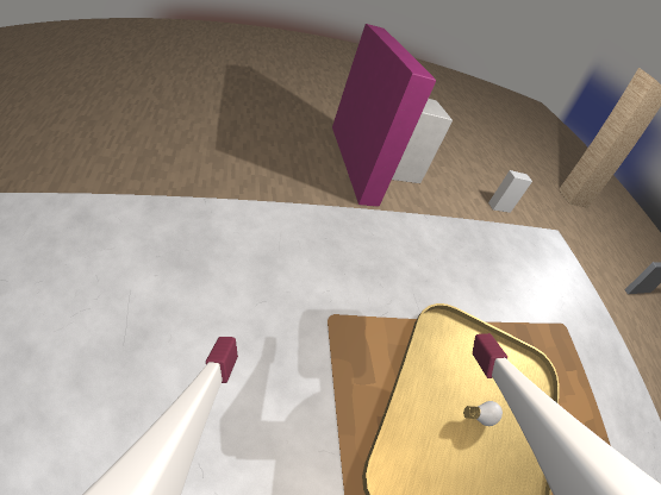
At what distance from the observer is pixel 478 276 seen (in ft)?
1.769

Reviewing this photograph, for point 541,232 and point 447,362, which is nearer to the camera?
point 447,362

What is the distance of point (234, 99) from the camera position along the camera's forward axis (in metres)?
2.444

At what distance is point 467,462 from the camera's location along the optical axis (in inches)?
13.13

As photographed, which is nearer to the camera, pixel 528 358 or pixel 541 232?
pixel 528 358

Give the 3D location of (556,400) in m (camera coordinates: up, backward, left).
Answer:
(-0.197, -0.403, -0.293)

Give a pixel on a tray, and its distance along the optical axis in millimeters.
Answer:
(451, 451), 339 millimeters

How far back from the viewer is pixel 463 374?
0.410 m

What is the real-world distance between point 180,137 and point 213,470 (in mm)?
2049

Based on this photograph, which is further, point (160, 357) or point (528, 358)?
point (528, 358)

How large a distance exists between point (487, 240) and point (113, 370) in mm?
576

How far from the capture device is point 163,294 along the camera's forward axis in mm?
385

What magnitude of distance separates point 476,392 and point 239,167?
5.818ft

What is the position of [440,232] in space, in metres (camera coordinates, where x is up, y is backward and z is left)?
(0.024, -0.586, -0.174)

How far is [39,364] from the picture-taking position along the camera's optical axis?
0.286 meters

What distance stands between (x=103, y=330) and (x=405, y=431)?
0.325m

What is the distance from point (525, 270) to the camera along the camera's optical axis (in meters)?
0.584

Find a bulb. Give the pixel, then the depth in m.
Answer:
[485,413], 0.354 m

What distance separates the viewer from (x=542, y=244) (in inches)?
25.83
